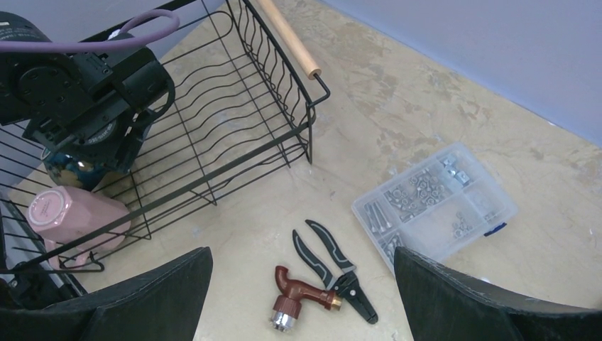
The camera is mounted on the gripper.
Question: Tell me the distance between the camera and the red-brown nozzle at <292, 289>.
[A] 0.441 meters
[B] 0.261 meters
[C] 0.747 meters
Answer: A

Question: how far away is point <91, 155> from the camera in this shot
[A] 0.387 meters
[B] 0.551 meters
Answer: A

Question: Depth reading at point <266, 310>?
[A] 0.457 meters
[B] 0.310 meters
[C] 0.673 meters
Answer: A

